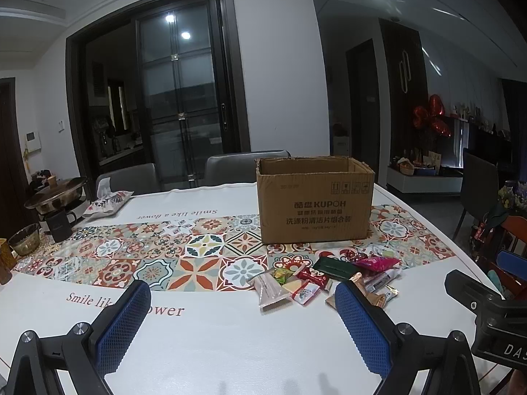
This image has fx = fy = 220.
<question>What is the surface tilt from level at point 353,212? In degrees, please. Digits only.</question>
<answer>89</answer>
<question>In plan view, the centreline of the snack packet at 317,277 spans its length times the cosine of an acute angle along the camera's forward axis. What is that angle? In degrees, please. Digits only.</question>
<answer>48</answer>
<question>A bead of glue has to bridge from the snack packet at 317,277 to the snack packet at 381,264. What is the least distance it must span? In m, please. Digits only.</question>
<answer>0.054</answer>
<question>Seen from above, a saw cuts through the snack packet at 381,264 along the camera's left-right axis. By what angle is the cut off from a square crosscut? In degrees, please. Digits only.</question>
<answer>75</answer>
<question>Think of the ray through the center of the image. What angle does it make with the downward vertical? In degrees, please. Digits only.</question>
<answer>68</answer>
